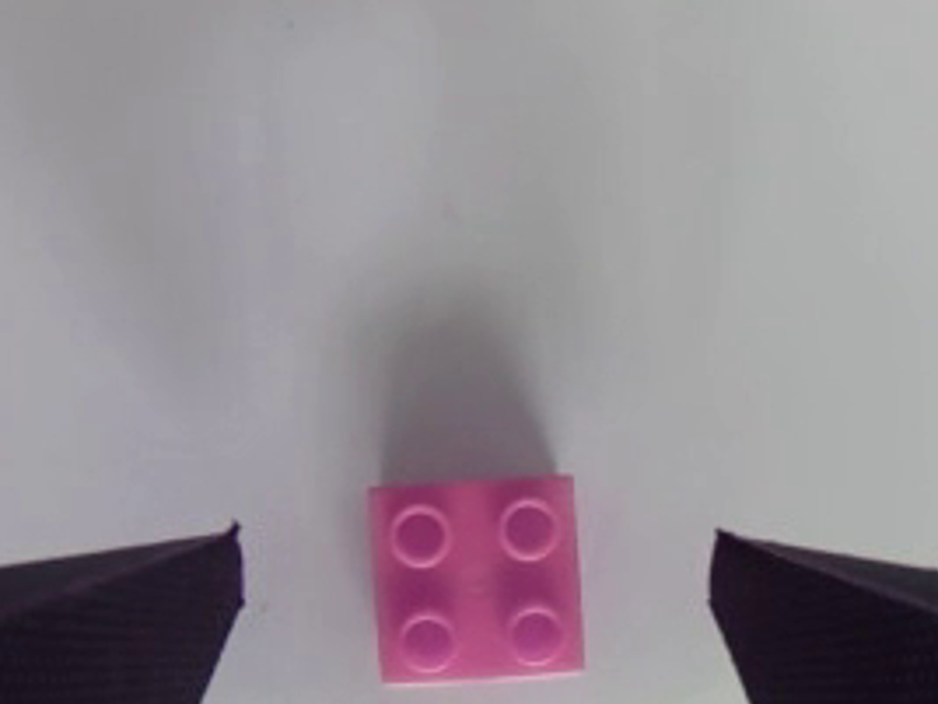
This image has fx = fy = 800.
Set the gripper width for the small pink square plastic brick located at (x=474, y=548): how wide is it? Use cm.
3.0

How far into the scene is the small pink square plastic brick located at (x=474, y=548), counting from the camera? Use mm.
118

